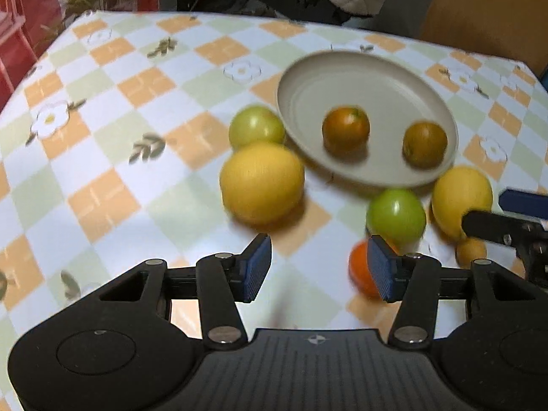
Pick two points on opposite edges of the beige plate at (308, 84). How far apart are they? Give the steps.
Actual span ≈ 19.5 cm
Opposite edges: (280, 80), (454, 159)
Span in the image = sqrt((454 - 280)^2 + (159 - 80)^2) = 191 px
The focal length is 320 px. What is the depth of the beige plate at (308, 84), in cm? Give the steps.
Distance from the camera = focal length * actual span / span in the image = 320 * 19.5 / 191 = 32.7 cm
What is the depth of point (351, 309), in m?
0.219
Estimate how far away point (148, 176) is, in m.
0.250
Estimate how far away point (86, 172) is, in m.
0.236
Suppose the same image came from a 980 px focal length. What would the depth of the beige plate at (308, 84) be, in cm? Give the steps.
Distance from the camera = focal length * actual span / span in the image = 980 * 19.5 / 191 = 100.1 cm
